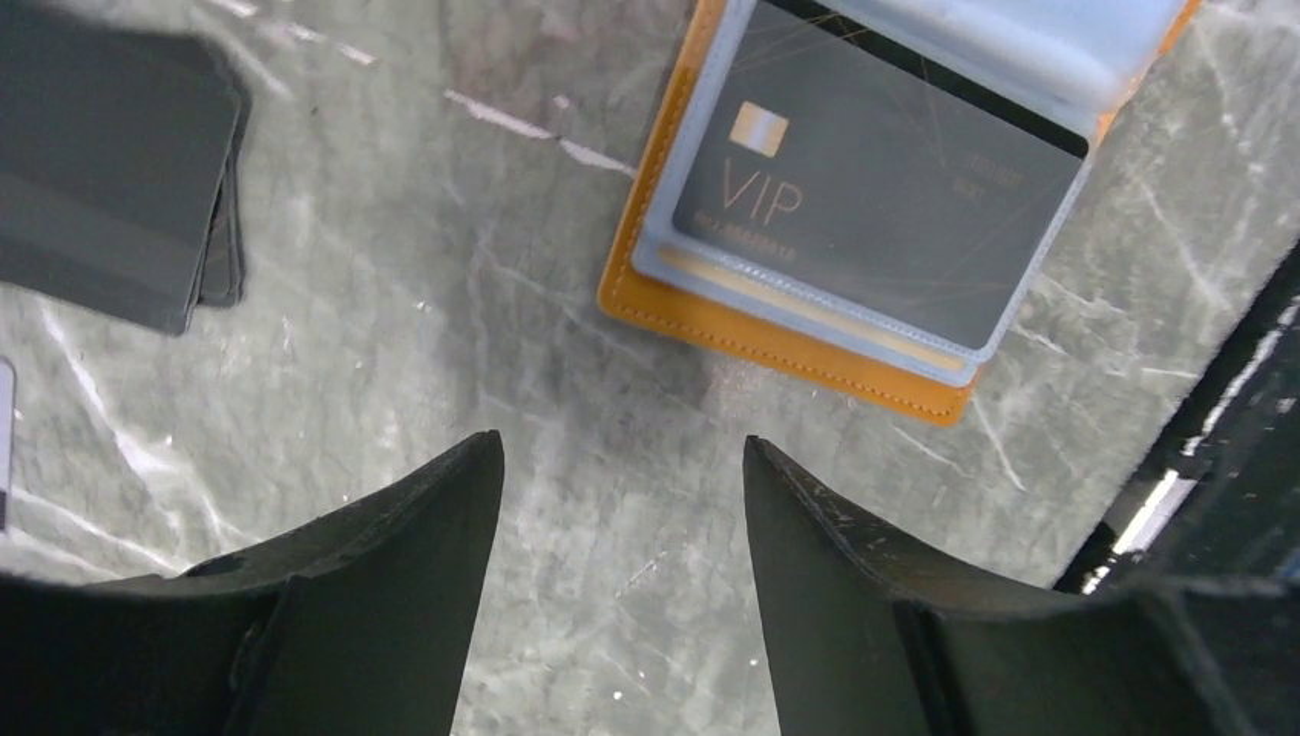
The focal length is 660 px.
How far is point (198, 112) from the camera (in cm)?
14.0
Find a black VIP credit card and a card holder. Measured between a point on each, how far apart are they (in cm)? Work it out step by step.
Black VIP credit card: pixel (877, 183), depth ≈ 14.9 cm
Card holder: pixel (647, 302), depth ≈ 15.9 cm
Offset in the image plane ≈ 5.8 cm
Depth offset = 15.9 - 14.9 = 1.0 cm
Straight-line distance = √(offset in the image plane² + depth offset²) = √(5.8² + 1.0²) = 5.9 cm
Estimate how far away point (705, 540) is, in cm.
19.3
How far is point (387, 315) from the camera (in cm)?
16.2
